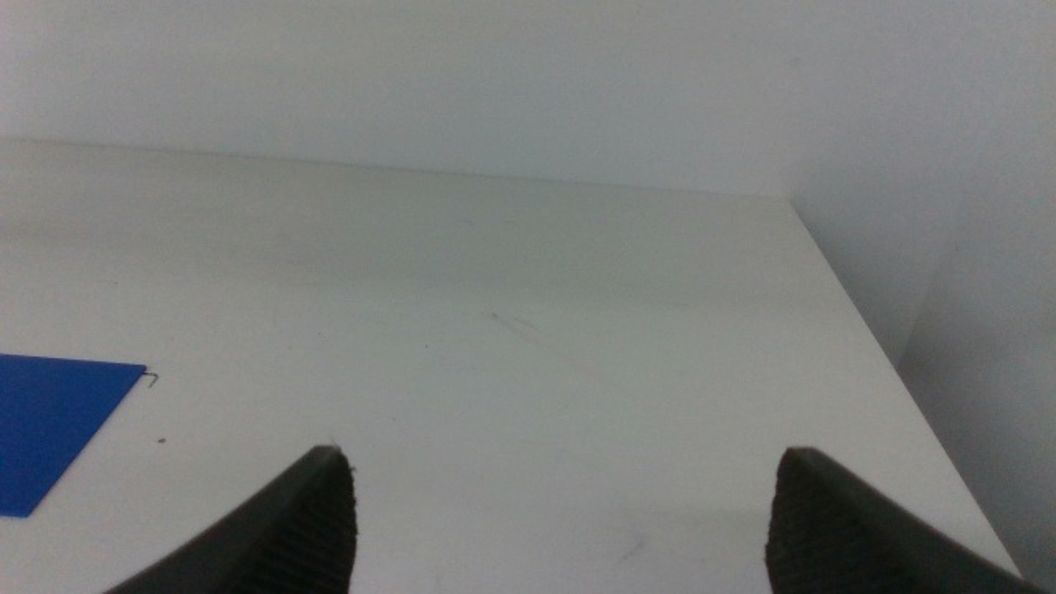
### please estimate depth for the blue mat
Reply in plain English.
Roughly 14.2 inches from the viewpoint.

